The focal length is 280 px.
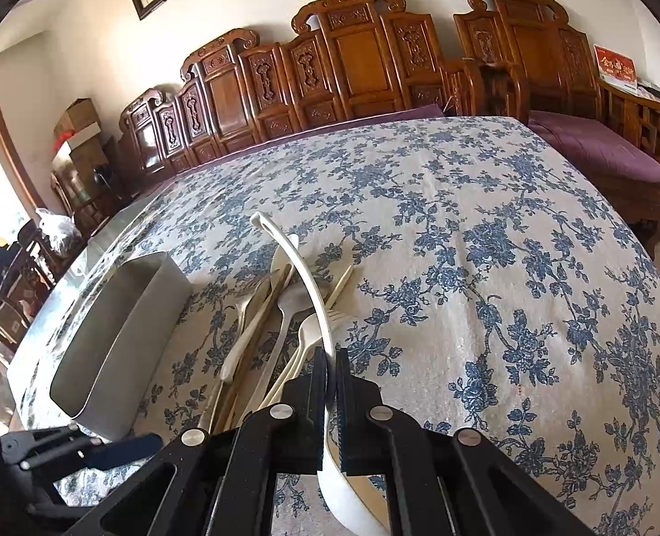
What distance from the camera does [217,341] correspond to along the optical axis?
0.754ft

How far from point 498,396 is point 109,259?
0.736m

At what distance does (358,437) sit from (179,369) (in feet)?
0.690

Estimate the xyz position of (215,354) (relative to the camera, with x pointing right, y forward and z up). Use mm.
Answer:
(-98, 218, -73)

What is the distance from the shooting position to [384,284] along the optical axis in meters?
0.224

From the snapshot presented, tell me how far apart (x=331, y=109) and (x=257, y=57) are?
487 mm

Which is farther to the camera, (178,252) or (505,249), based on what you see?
(178,252)

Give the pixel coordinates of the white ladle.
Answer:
[299, 271]

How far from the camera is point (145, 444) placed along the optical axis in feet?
0.422

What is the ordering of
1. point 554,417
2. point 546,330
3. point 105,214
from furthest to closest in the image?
point 105,214
point 546,330
point 554,417

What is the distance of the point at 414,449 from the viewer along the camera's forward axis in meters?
0.060

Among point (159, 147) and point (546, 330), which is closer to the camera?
point (546, 330)

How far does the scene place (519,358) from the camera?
0.471 ft

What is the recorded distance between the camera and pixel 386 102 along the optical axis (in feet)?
3.481

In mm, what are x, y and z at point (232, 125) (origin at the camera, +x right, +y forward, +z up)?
(-510, 1289, 762)

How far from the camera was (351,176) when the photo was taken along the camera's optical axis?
1.290ft

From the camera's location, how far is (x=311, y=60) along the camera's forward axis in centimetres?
103.6

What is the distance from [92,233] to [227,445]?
6.452ft
